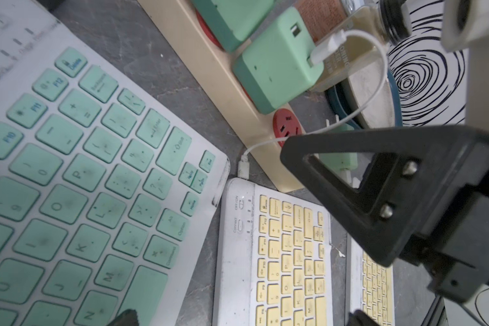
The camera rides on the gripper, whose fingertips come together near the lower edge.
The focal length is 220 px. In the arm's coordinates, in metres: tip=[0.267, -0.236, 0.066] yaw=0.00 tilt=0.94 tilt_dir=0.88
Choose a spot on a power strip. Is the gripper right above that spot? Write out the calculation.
Power strip: pixel (171, 12)
Spot straight below the gripper: (186, 295)
Error right in the picture: about -0.027 m
Error up in the picture: about 0.165 m
Picture right, in the arm's axes = (cos(yaw), sin(yaw)) = (cos(0.00), sin(0.00)) = (1.000, 0.000)
Picture up, in the arm's axes = (-sin(yaw), cos(yaw)) = (0.000, 1.000)
Move = error right * picture right + error up * picture up = -0.027 * (1.000, 0.000) + 0.165 * (0.000, 1.000) = (-0.027, 0.165) m
New position = tip + move = (0.267, -0.236) + (-0.027, 0.165) = (0.240, -0.071) m
Distance to move = sqrt((-0.027)^2 + 0.165^2) = 0.167 m
Lined up (within 0.02 m)? 0.167 >= 0.02, so no
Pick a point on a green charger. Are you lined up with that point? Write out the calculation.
Green charger: pixel (275, 72)
Spot straight below the gripper: (186, 295)
Error right in the picture: about 0.023 m
Error up in the picture: about 0.125 m
Picture right, in the arm's axes = (cos(yaw), sin(yaw)) = (cos(0.00), sin(0.00)) = (1.000, 0.000)
Picture up, in the arm's axes = (-sin(yaw), cos(yaw)) = (0.000, 1.000)
Move = error right * picture right + error up * picture up = 0.023 * (1.000, 0.000) + 0.125 * (0.000, 1.000) = (0.023, 0.125) m
New position = tip + move = (0.267, -0.236) + (0.023, 0.125) = (0.290, -0.111) m
Distance to move = sqrt(0.023^2 + 0.125^2) = 0.127 m
Lined up (within 0.02 m)? 0.127 >= 0.02, so no
